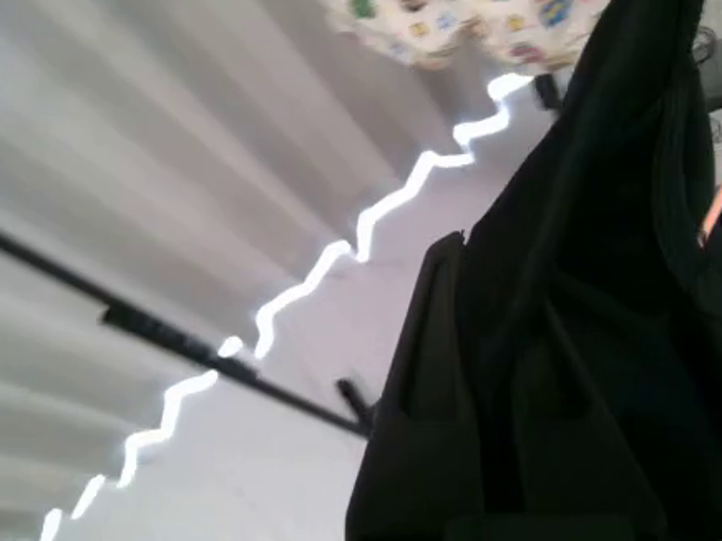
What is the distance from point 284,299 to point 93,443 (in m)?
0.666

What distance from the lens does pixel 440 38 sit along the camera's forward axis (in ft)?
2.655

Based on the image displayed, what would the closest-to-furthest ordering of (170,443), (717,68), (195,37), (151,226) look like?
(717,68) → (195,37) → (151,226) → (170,443)

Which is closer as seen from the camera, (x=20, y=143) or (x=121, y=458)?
(x=20, y=143)

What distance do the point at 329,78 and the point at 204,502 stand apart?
1.119 meters

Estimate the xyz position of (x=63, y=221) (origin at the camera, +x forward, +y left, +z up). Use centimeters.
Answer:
(122.4, 62.8, 10.5)

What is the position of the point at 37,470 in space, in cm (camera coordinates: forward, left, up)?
(155.5, 86.4, -54.1)

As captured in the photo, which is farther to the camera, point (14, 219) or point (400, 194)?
point (400, 194)

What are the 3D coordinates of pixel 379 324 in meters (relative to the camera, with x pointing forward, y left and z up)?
(1.428, -0.054, -0.144)

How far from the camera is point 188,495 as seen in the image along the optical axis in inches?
57.89

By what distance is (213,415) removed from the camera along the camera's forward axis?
156.0 cm

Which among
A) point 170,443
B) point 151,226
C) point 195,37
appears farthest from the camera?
point 170,443

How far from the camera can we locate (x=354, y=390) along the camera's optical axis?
1.357 m

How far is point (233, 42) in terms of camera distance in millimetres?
1188

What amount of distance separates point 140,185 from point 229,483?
770 millimetres

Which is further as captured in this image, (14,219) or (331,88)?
(331,88)

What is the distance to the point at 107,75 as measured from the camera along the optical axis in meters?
1.109

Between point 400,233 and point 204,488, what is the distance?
856mm

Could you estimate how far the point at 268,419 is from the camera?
145.7 centimetres

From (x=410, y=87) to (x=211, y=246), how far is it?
26.94 inches

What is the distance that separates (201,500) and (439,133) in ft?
3.949

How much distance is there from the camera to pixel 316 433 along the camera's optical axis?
4.447ft

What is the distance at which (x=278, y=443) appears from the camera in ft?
4.597
